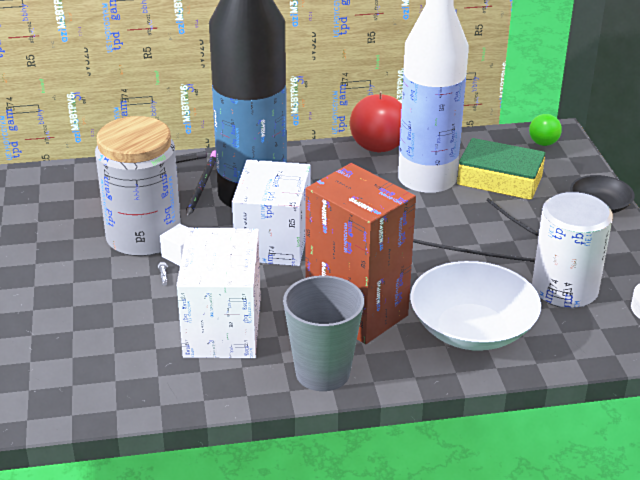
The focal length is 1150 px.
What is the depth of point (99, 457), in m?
1.118
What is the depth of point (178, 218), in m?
1.351
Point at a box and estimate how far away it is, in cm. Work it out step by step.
Position in the image: (363, 242)
Edges: (305, 254), (411, 254)
Span in pixels = 411 − 305 = 106 px
Actual span ≈ 11.2 cm
Distance from the camera = focal length × actual span ÷ span in pixels = 1150 × 11.2 ÷ 106 = 121.5 cm
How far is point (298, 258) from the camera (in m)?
1.324
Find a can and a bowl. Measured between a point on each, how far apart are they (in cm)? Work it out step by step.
Can: at (571, 249), depth ≈ 122.0 cm
Bowl: at (475, 304), depth ≈ 126.8 cm
Offset in the image plane ≈ 11.3 cm
Depth offset = 126.8 − 122.0 = 4.8 cm
Distance = √(offset in the image plane² + depth offset²) = √(11.3² + 4.8²) = 12.3 cm
